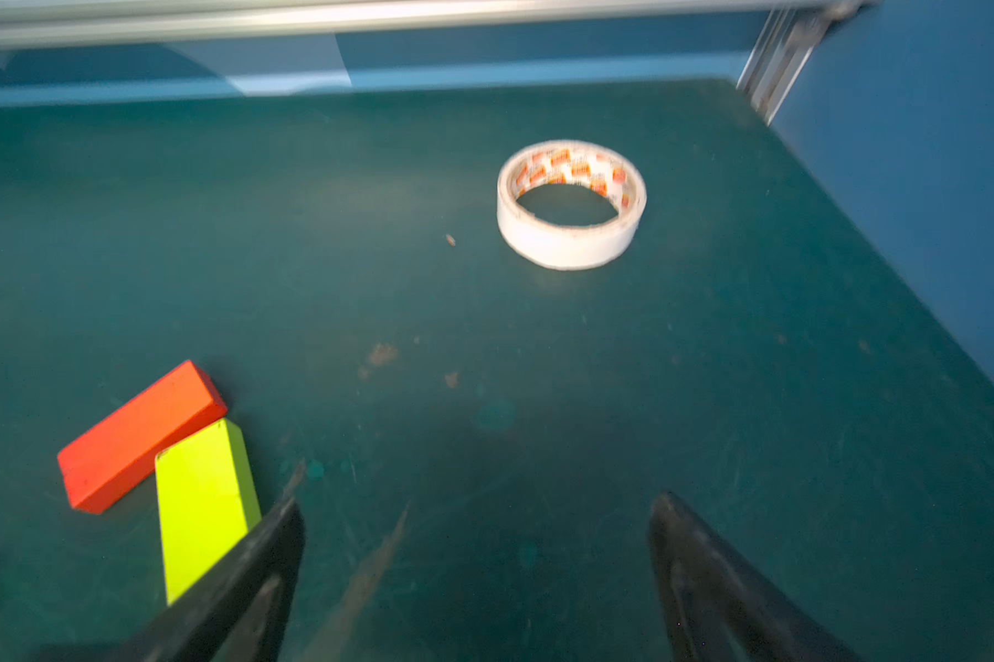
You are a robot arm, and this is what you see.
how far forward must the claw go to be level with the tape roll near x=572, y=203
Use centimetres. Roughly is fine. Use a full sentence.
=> Moving straight along its axis, the tool tip reaches the level of the tape roll near x=572, y=203 after 20 cm.
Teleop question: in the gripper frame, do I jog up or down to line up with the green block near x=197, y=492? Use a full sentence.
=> To aim directly at the green block near x=197, y=492, the end effector must shift, in its own frame, down.
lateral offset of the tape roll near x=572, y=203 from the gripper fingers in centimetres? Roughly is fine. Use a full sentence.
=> With respect to the gripper tips, the lateral displacement of the tape roll near x=572, y=203 is 8 cm to the right.
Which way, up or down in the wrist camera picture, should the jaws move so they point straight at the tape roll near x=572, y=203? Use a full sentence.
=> For pointing at the tape roll near x=572, y=203, the required shift in the wrist image is up.
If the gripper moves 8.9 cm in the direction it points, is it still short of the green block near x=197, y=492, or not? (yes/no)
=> No.
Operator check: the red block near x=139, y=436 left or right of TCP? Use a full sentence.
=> The red block near x=139, y=436 is positioned to the gripper's left.
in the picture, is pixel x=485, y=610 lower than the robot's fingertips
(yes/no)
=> Yes.
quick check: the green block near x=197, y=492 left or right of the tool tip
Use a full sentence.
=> In this image, the green block near x=197, y=492 sits on the gripper's left.
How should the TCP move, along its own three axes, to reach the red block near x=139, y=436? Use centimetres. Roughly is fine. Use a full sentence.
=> Measured from the fingertips in the end effector's frame, the red block near x=139, y=436 lies 14 cm to the left, 4 cm down and 6 cm forward.
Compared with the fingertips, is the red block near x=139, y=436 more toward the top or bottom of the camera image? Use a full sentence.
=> The red block near x=139, y=436 is closer to the top edge than the fingertips.
